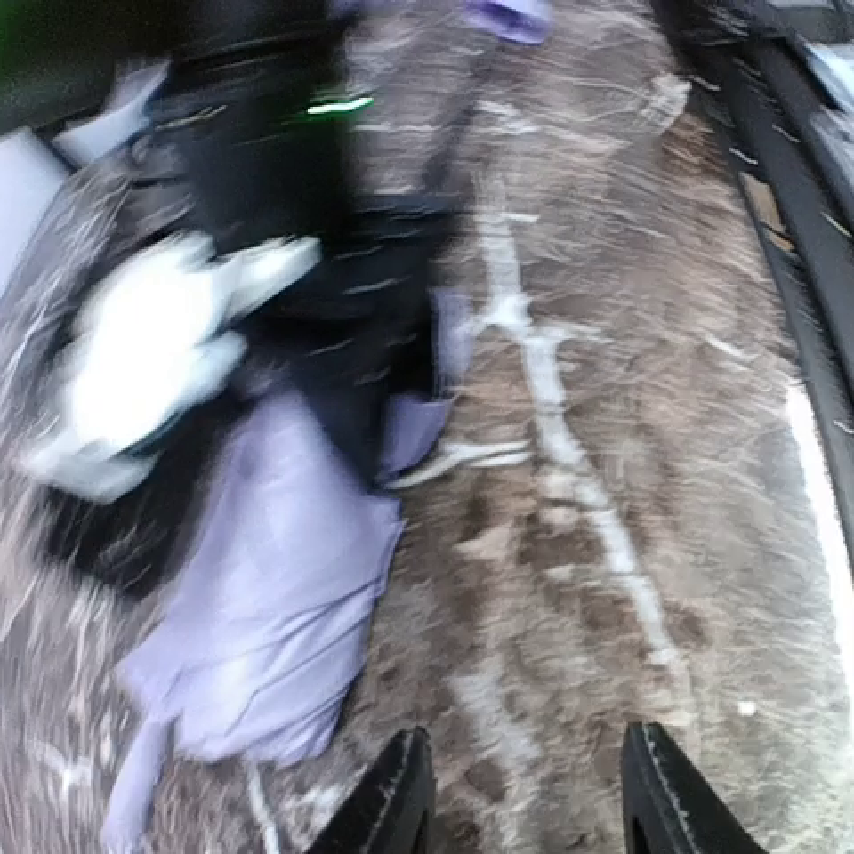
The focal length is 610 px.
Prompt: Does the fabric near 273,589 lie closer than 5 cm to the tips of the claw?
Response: Nope

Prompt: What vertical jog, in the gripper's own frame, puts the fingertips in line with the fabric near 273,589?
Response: 2.7 cm down

